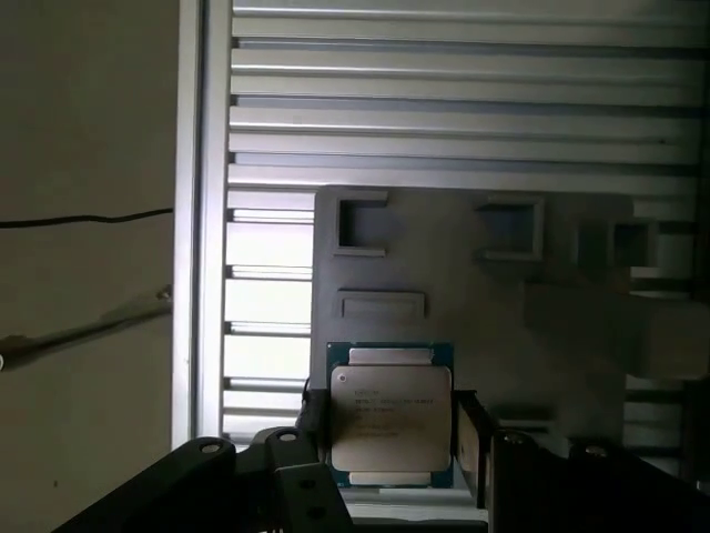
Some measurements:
please estimate depth for the grey tray seen at (499, 301)
Don't use digits. Answer: Twelve inches
please estimate depth for pixel (474, 460)
Don't use digits. Answer: Five inches
please estimate depth for the cpu seen at (391, 414)
Don't use digits. Answer: Six inches
please estimate depth for pixel (320, 109)
Don't use digits. Answer: Twelve inches
please estimate depth for pixel (220, 376)
Don't use digits. Answer: Twelve inches
please estimate depth for pixel (153, 400)
Don't use digits. Answer: Forty-five inches
